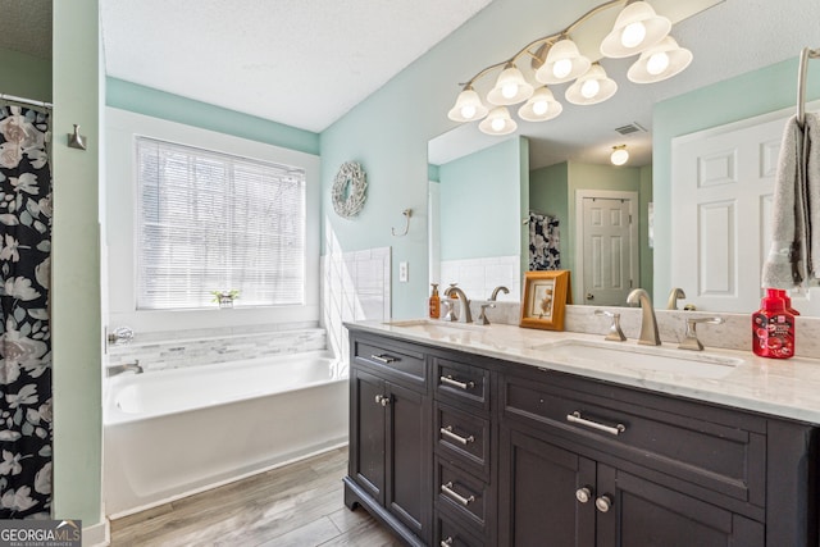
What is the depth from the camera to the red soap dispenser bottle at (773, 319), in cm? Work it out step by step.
Edge pixels: (773, 288), (773, 359)
Real size across the line of sight ≈ 18.9 cm
Size in pixels = 359 - 288 = 71 px
Focal length ≈ 380 px
Depth = focal length × real size / size in pixels = 380 × 18.9 / 71 = 101.2 cm
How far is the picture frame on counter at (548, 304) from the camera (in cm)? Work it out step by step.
Edge pixels: (544, 270), (544, 330)
Real size across the line of sight ≈ 25.6 cm
Size in pixels = 330 - 270 = 60 px
Depth = focal length × real size / size in pixels = 380 × 25.6 / 60 = 162.1 cm
